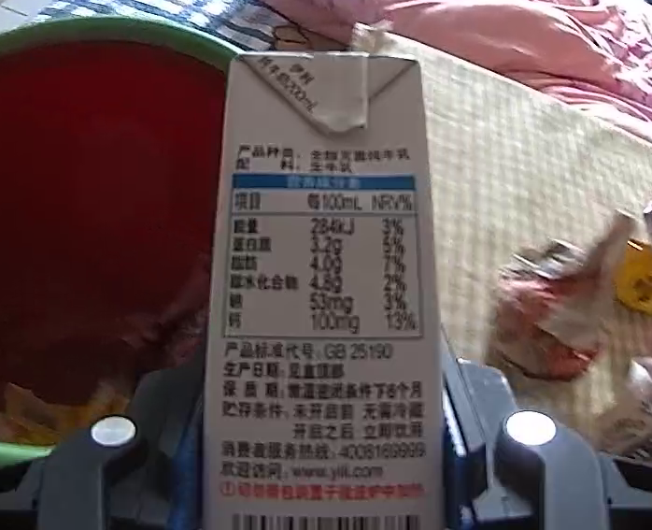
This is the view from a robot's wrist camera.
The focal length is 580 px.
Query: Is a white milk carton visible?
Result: yes
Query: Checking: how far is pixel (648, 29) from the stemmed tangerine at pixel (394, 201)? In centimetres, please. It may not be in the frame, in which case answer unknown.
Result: unknown
